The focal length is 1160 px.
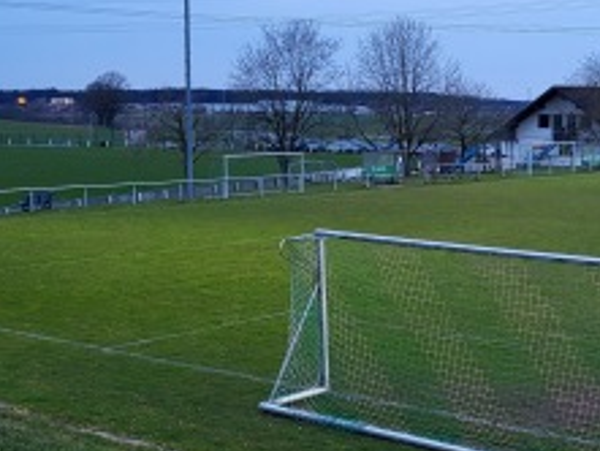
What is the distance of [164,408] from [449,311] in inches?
220

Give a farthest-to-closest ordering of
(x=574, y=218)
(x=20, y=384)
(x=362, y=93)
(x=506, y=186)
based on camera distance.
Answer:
(x=362, y=93) → (x=506, y=186) → (x=574, y=218) → (x=20, y=384)

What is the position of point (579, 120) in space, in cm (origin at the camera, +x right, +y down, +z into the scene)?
(1894, -713, 7708)

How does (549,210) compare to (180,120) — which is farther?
(180,120)

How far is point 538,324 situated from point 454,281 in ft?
10.7

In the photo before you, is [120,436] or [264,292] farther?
[264,292]

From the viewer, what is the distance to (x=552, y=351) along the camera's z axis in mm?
13341

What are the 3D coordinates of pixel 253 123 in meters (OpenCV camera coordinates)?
(-2.59, -5.92, 68.53)

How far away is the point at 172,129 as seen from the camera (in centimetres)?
6695

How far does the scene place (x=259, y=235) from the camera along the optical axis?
88.7ft

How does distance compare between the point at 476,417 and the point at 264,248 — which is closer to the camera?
the point at 476,417

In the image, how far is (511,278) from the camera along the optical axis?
755 inches

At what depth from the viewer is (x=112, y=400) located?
11.7 metres

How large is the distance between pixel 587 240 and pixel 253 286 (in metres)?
9.36

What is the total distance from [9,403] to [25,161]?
7099 cm

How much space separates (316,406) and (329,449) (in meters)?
1.45

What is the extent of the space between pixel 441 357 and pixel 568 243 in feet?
40.4

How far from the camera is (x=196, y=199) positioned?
1515 inches

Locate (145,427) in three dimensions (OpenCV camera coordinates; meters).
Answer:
(-1.36, 1.81, 10.66)

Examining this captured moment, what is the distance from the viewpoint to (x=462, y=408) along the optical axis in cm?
1111

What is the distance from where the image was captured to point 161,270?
69.8 feet

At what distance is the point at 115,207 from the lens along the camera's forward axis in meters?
35.5

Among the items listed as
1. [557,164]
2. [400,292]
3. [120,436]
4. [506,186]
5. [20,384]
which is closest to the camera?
[120,436]
